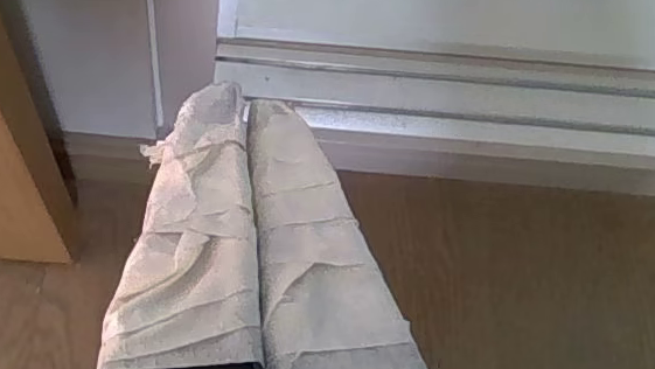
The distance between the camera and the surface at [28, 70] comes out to 591 mm.
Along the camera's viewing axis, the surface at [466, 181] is 845 mm out.
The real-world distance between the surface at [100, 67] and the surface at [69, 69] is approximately 26 mm.
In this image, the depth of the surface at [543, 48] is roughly 833 mm.
